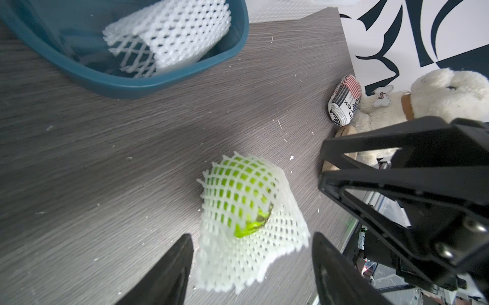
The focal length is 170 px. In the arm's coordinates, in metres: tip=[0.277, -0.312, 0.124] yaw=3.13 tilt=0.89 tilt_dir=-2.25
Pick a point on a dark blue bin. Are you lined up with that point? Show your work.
Dark blue bin: at (60, 27)
Where the gripper would land if lowered straight down: (186, 214)
Offset right in the image ~ -0.110 m
Offset up in the image ~ 0.141 m
Image right, in the arm's axes = (cos(yaw), sin(yaw)) = (cos(3.13), sin(3.13)) = (-1.000, 0.012)
Image up, in the arm's axes = (-sin(yaw), cos(yaw)) = (-0.012, -1.000)
Move = offset right * image right + offset up * image up = -0.110 * (-1.000, 0.012) + 0.141 * (-0.012, -1.000) = (0.108, -0.142) m
Goal = tip + move = (0.277, -0.312) + (0.108, -0.142) = (0.385, -0.454) m
Distance to move = sqrt(0.108**2 + (-0.142)**2) = 0.178 m
Lined up (within 0.02 m)? 0.178 >= 0.02, so no
